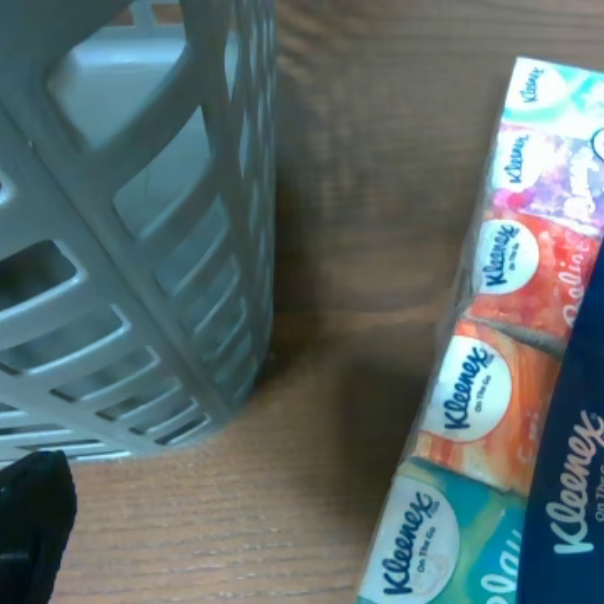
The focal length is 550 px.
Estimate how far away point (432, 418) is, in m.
0.178
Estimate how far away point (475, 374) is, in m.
0.183
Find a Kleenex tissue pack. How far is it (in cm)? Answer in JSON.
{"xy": [499, 534], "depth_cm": 16.2}
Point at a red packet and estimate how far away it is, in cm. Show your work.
Position in the image: (490, 393)
Opposite edges: (467, 475), (514, 342)
Apparent span = √((514 − 467)² + (475 − 342)²) = 141 px
Actual span ≈ 4.8 cm
Distance = focal length × actual span ÷ apparent span = 550 × 4.8 ÷ 141 = 18.7 cm
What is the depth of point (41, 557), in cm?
8.5
